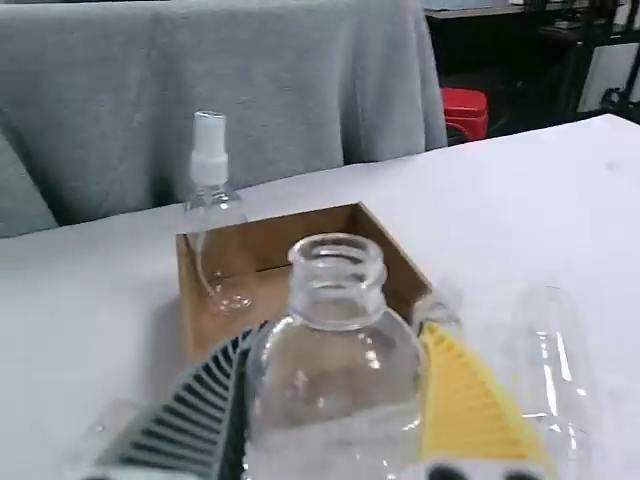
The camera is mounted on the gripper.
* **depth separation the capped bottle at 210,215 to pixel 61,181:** 14.2 cm
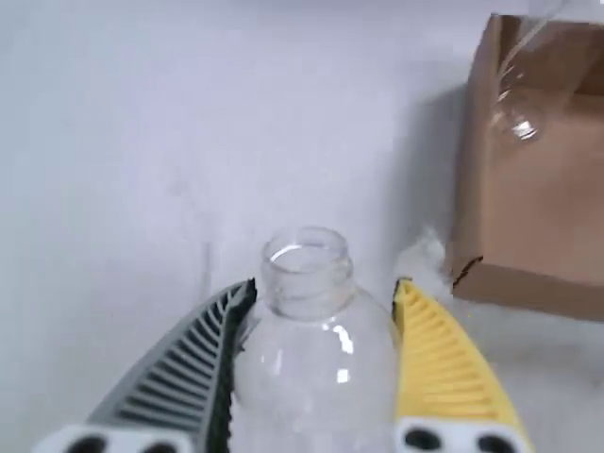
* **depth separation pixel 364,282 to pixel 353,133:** 5.0 cm
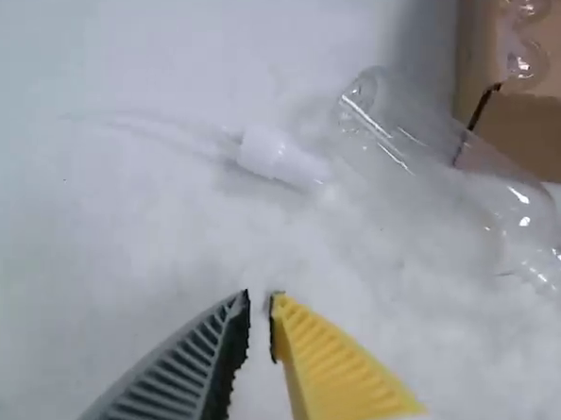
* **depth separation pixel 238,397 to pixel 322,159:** 4.0 cm
